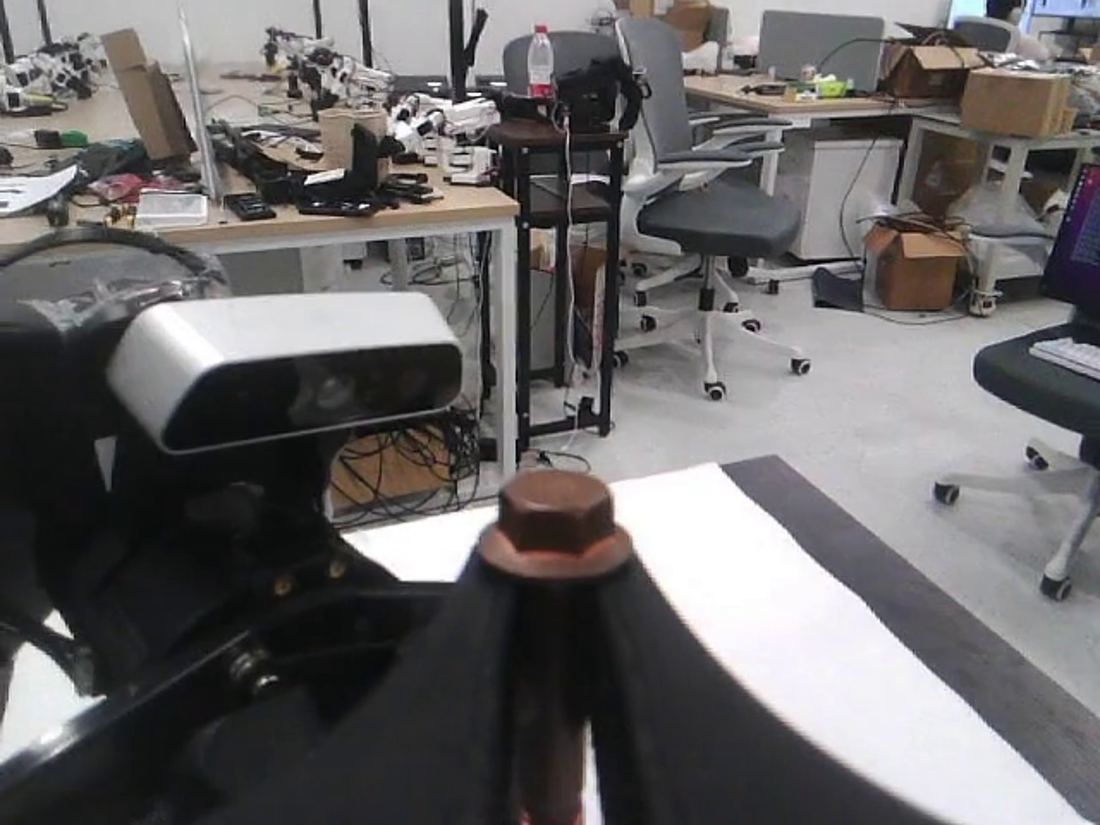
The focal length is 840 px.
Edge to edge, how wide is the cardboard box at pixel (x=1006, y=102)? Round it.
About 0.2 meters.
